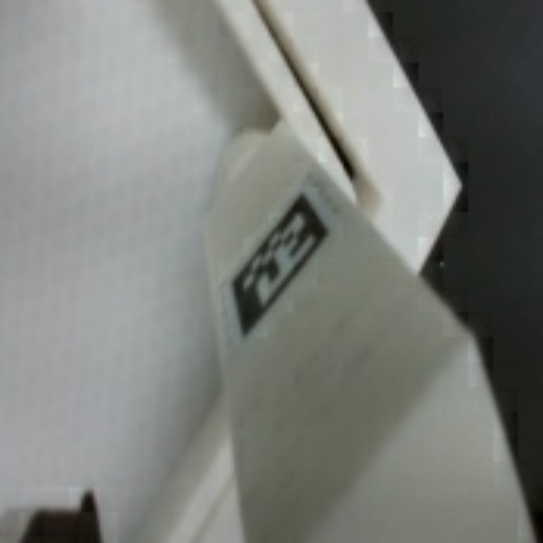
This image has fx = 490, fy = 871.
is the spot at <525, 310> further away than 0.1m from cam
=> Yes
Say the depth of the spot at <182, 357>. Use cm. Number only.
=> 18.7
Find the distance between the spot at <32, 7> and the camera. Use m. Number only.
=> 0.161
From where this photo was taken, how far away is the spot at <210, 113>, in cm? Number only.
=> 17.6
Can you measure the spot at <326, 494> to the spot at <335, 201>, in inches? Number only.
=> 1.9
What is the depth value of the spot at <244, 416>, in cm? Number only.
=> 7.8
